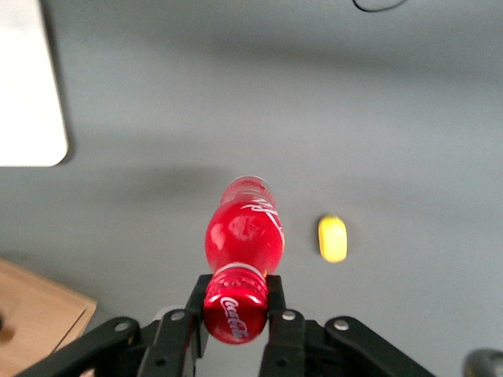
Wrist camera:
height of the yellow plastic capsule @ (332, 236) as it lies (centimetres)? 4.5
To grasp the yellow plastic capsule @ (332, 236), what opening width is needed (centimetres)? 4.6
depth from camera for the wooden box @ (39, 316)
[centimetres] 51.0
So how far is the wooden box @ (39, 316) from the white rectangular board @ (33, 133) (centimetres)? 30.8
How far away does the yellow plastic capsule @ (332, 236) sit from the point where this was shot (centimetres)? 51.6
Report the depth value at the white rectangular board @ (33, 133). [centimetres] 47.9
